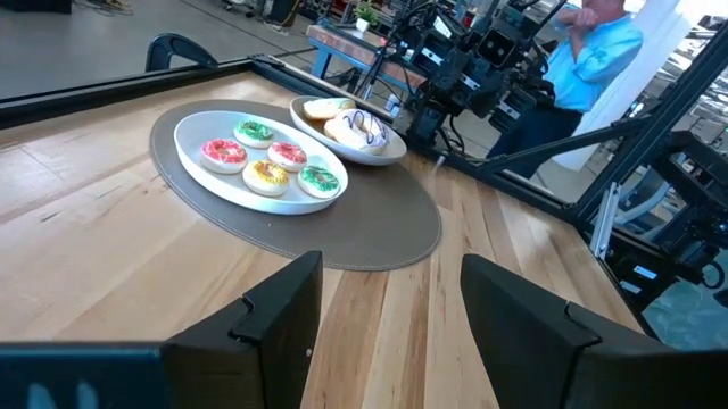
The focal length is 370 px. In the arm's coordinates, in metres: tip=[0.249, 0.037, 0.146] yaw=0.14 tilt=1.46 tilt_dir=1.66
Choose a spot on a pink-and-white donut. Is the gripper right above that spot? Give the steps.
Pink-and-white donut: pixel (223, 159)
Where the gripper would land: below the picture
Gap right in the picture ≈ -0.128 m
Gap up in the picture ≈ 0.282 m
Picture right, in the arm's axes = (cos(yaw), sin(yaw)) = (cos(0.14), sin(0.14)) = (0.990, 0.140)
Picture up, in the arm's axes = (-sin(yaw), cos(yaw)) = (-0.140, 0.990)
Move = gap right × picture right + gap up × picture up = -0.128 × (0.990, 0.140) + 0.282 × (-0.140, 0.990) = (-0.166, 0.261) m
New position = tip + move = (0.249, 0.037) + (-0.166, 0.261) = (0.083, 0.298) m
Distance to move = √((-0.166)² + 0.261²) = 0.309 m
Lined up (within 0.02 m)? 0.309 ≥ 0.02, so no
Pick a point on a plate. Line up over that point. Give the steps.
Plate: pixel (208, 125)
Where the gripper would land: below the picture
Gap right in the picture ≈ -0.173 m
Gap up in the picture ≈ 0.357 m
Picture right, in the arm's axes = (cos(yaw), sin(yaw)) = (cos(0.14), sin(0.14)) = (0.990, 0.140)
Picture up, in the arm's axes = (-sin(yaw), cos(yaw)) = (-0.140, 0.990)
Move = gap right × picture right + gap up × picture up = -0.173 × (0.990, 0.140) + 0.357 × (-0.140, 0.990) = (-0.221, 0.329) m
New position = tip + move = (0.249, 0.037) + (-0.221, 0.329) = (0.028, 0.366) m
Distance to move = √((-0.221)² + 0.329²) = 0.396 m
Lined up to begin with (within 0.02 m)? 0.396 ≥ 0.02, so no
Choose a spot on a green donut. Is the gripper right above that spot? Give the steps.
Green donut: pixel (251, 128)
Where the gripper would land: below the picture
Gap right in the picture ≈ -0.128 m
Gap up in the picture ≈ 0.384 m
Picture right, in the arm's axes = (cos(yaw), sin(yaw)) = (cos(0.14), sin(0.14)) = (0.990, 0.140)
Picture up, in the arm's axes = (-sin(yaw), cos(yaw)) = (-0.140, 0.990)
Move = gap right × picture right + gap up × picture up = -0.128 × (0.990, 0.140) + 0.384 × (-0.140, 0.990) = (-0.180, 0.362) m
New position = tip + move = (0.249, 0.037) + (-0.180, 0.362) = (0.069, 0.399) m
Distance to move = √((-0.180)² + 0.362²) = 0.404 m
Lined up (within 0.02 m)? 0.404 ≥ 0.02, so no
